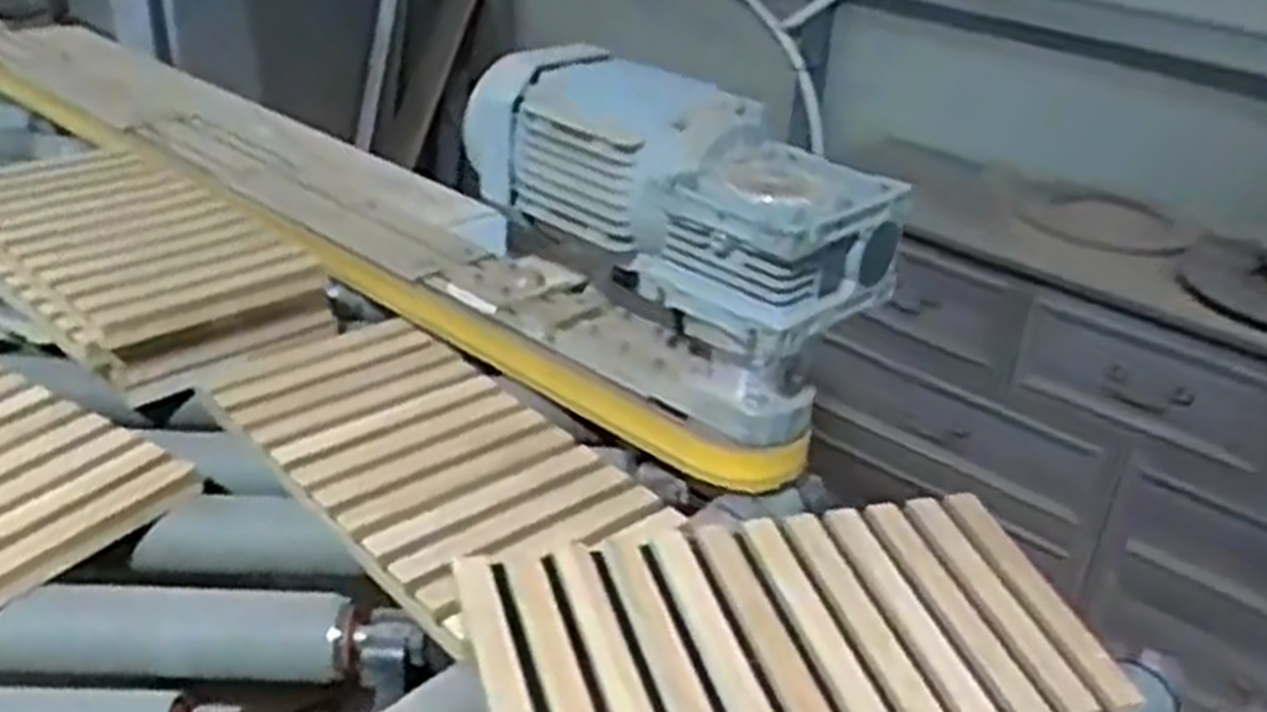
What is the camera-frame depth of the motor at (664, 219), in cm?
84.8
